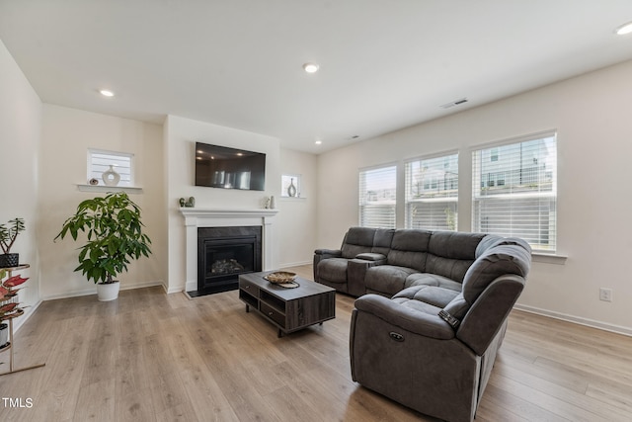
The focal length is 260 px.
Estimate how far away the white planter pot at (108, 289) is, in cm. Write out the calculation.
Opposite edges: (96, 290), (119, 290)
Physical size: about 31.2 cm
Size in the image = 119 - 96 = 23 px
Distance = focal length * physical size / size in the image = 260 * 31.2 / 23 = 352.7 cm
